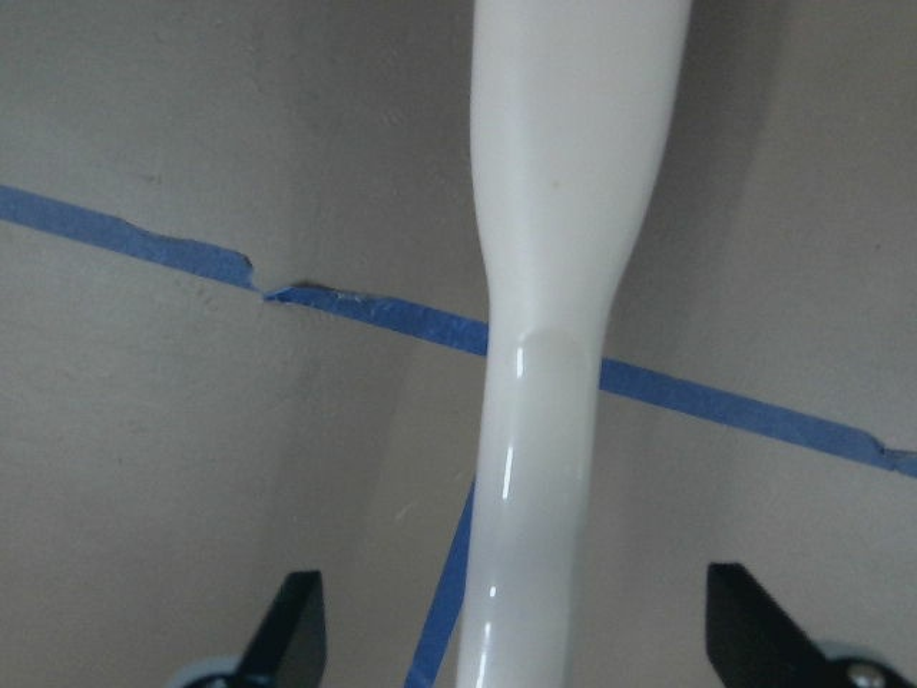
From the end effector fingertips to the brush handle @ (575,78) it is 4.5 in.
